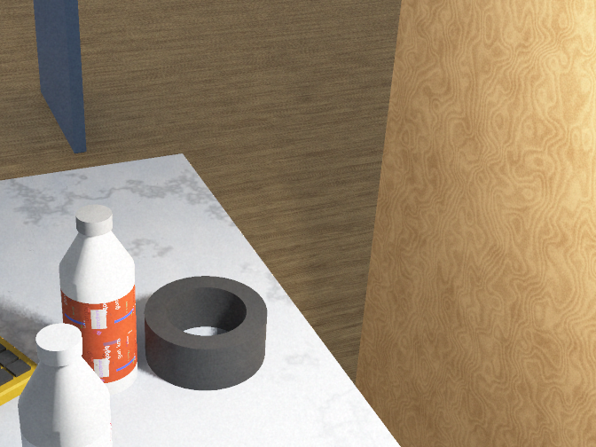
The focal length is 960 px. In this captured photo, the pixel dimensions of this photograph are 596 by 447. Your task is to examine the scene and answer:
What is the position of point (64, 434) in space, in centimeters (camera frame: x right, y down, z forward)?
(-15.7, 14.2, 64.5)

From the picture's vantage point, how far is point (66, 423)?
644 millimetres

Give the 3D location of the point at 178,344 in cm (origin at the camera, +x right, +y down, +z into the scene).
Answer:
(-10.6, 10.8, 85.5)

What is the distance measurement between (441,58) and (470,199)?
0.613ft

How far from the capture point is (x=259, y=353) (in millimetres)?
896

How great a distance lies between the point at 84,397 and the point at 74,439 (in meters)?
0.03

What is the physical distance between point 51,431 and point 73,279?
0.608ft

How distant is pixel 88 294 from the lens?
0.80 meters

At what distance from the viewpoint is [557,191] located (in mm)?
1082

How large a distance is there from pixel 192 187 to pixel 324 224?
157.7 cm

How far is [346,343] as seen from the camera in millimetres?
2299

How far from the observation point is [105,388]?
0.68 m

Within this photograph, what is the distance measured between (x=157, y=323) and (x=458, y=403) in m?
0.61

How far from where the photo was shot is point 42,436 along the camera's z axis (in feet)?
2.12

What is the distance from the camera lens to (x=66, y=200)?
1151 millimetres

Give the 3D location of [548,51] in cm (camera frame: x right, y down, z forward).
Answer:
(27.2, -18.7, 105.6)

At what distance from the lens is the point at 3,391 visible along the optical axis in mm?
838

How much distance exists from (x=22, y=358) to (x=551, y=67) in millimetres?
629
